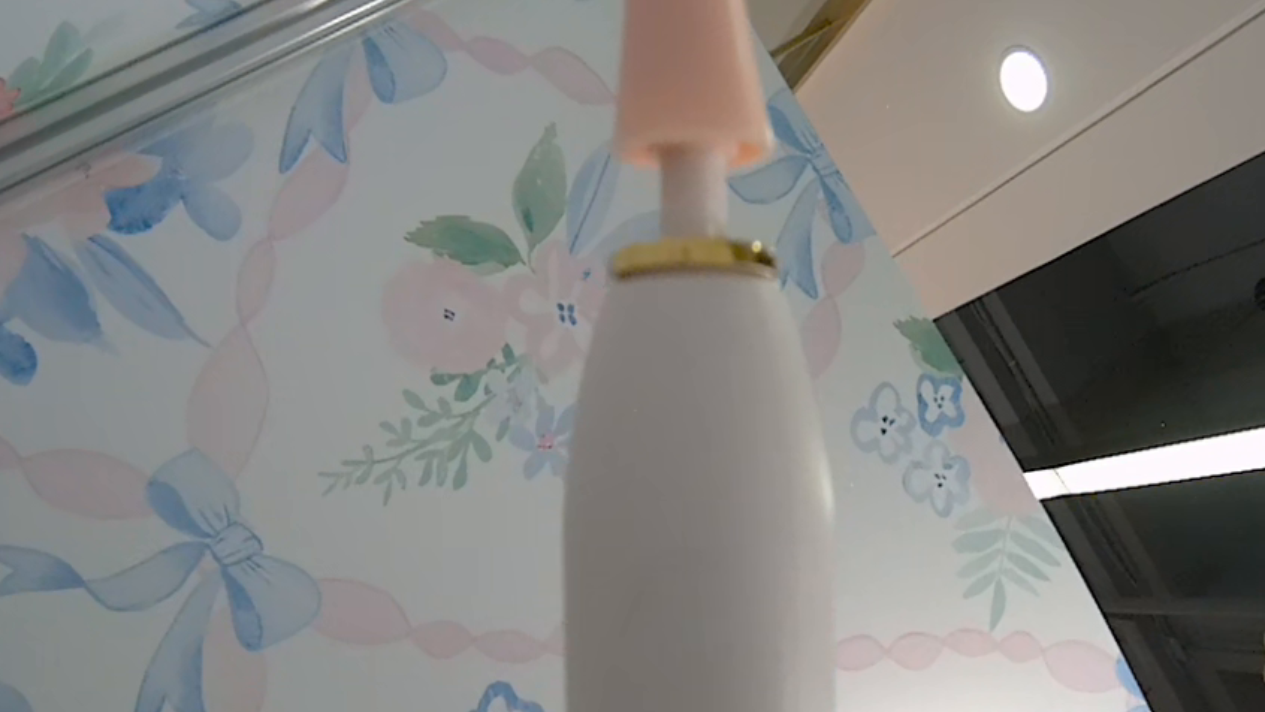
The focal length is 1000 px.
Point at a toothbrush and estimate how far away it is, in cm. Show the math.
Position in the image: (694, 524)
Edge pixels: (577, 441), (818, 438)
Apparent size = sqrt((818 - 577)^2 + (441 - 438)^2) = 241 px
Actual size ≈ 1.9 cm
Depth = focal length * actual size / apparent size = 1000 * 1.9 / 241 = 7.9 cm
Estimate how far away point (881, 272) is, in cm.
84.5
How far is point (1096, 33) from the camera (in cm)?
180.1
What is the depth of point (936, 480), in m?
0.838
